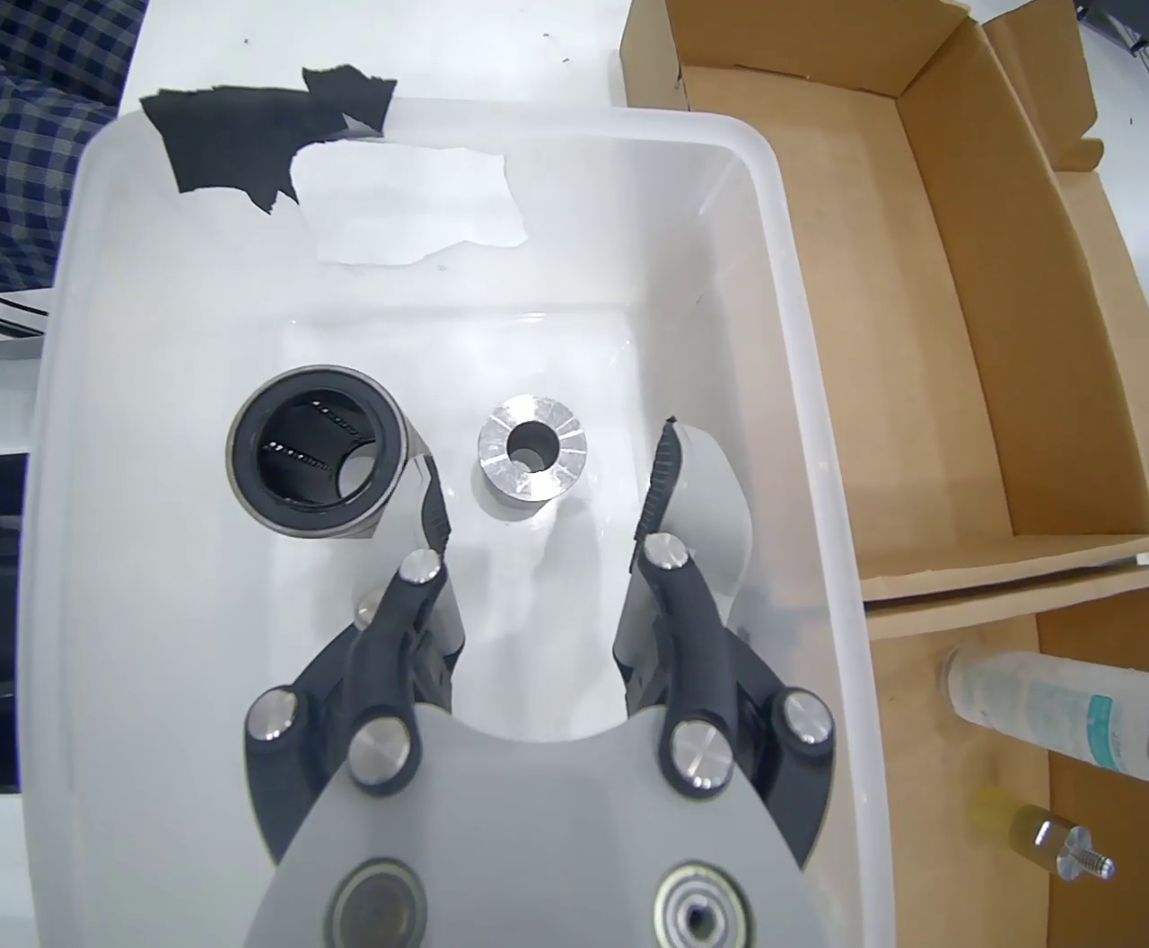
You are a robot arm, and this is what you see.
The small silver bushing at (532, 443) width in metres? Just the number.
0.038
